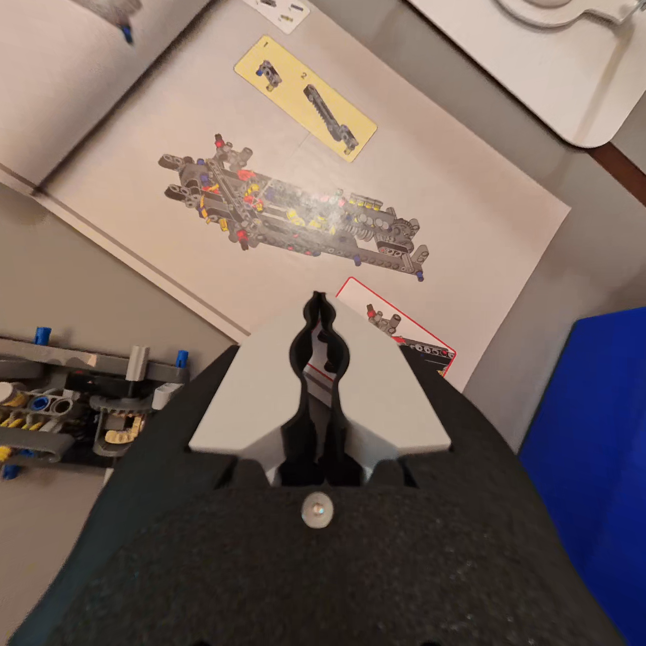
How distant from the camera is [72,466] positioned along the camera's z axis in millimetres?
134

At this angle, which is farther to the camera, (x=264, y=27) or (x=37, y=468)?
(x=264, y=27)

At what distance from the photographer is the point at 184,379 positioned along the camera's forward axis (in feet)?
0.450

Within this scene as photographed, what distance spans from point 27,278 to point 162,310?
2.64 inches

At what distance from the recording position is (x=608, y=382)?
13.7 centimetres

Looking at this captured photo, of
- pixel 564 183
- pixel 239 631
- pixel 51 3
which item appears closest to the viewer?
pixel 239 631

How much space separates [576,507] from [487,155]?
0.199 metres

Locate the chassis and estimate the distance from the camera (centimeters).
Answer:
(70,402), 10.9 centimeters

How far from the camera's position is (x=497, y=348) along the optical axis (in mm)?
168

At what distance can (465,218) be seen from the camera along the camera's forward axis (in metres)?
0.171

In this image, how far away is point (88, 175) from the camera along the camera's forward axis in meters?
0.143

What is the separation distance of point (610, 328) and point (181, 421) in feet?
0.703

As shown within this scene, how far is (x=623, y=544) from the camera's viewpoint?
10.1 centimetres

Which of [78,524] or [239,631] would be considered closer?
[239,631]

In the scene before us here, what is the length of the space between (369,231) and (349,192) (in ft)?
0.088

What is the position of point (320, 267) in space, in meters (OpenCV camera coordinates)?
(-0.001, -0.032, 0.156)

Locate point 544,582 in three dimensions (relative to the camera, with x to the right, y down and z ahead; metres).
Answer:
(0.034, 0.040, 0.041)

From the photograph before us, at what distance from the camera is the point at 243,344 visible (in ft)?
0.318
